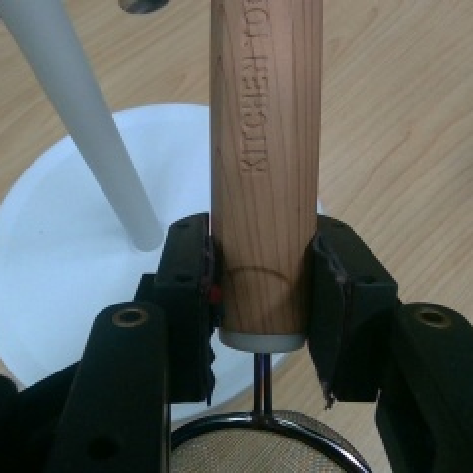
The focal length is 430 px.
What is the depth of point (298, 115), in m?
0.09
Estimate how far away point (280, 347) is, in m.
0.10
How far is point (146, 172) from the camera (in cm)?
28.2
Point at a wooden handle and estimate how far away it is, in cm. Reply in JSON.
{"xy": [265, 30], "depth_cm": 8.6}
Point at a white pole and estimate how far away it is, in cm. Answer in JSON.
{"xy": [40, 28], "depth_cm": 13.2}
